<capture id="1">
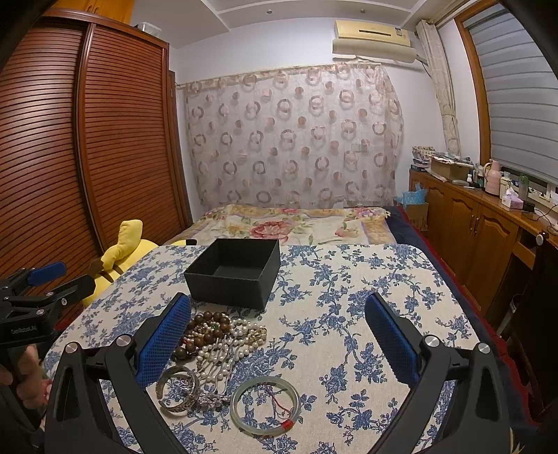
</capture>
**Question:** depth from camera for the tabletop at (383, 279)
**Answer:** about 13 inches

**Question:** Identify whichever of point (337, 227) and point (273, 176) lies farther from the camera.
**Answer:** point (273, 176)

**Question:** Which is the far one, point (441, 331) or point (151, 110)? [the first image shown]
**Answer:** point (151, 110)

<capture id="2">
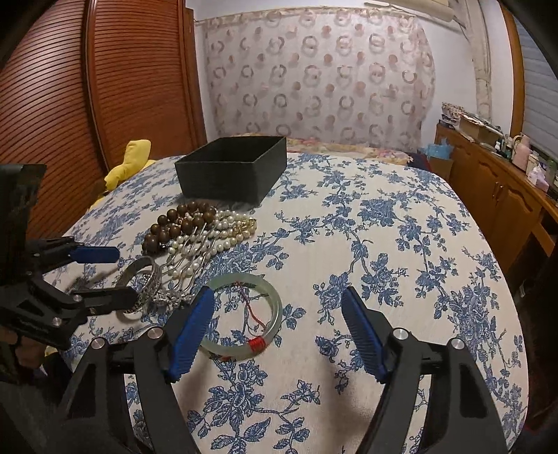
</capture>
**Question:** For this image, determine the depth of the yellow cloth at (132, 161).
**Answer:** about 24 inches

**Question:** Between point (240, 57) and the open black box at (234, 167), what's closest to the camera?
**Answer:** the open black box at (234, 167)

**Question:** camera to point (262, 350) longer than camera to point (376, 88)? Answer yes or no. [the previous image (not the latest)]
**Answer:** no

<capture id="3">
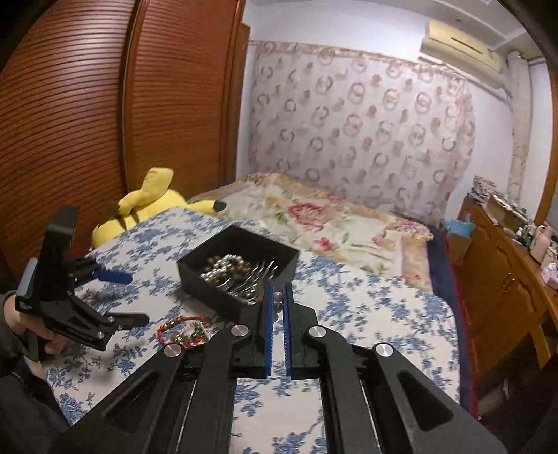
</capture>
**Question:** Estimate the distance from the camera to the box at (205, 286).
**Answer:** about 10 inches

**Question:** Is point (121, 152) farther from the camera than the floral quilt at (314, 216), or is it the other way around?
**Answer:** the floral quilt at (314, 216)

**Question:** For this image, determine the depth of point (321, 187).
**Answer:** about 85 inches

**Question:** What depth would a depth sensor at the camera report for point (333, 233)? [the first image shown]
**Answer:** about 47 inches

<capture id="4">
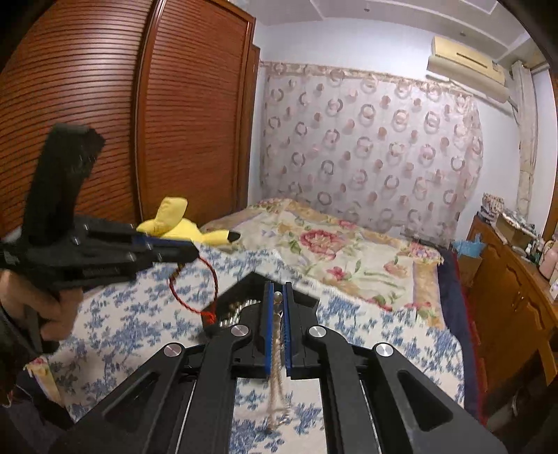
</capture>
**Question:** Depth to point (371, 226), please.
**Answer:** about 80 inches

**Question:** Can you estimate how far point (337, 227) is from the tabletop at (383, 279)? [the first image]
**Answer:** about 37 inches

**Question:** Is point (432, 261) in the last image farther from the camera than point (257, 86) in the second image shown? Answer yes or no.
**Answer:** no

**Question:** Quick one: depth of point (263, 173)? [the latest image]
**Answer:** about 94 inches

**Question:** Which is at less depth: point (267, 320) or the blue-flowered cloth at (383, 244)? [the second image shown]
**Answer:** point (267, 320)

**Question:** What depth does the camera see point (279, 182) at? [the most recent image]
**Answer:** about 92 inches

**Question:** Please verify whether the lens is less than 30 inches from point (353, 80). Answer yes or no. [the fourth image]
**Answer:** no

